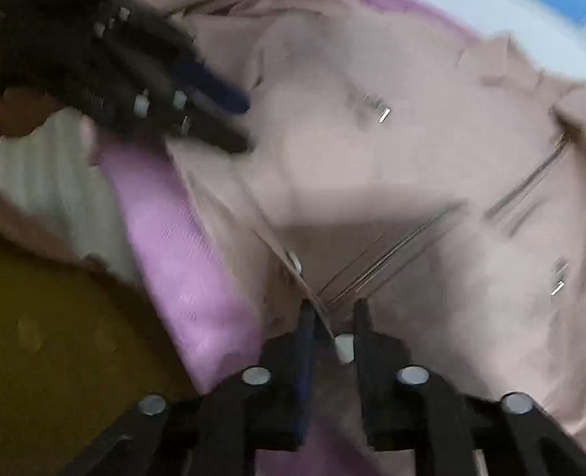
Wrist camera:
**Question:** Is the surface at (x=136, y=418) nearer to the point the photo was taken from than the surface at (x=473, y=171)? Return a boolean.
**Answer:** True

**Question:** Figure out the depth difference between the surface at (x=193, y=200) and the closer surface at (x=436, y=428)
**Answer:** 11.1cm.

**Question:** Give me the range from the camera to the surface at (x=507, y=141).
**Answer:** 28.0cm.

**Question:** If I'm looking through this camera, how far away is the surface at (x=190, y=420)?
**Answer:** 7.1cm.

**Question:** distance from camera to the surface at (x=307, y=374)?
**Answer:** 8.6cm.

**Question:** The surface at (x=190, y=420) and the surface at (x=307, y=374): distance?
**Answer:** 3.3cm.

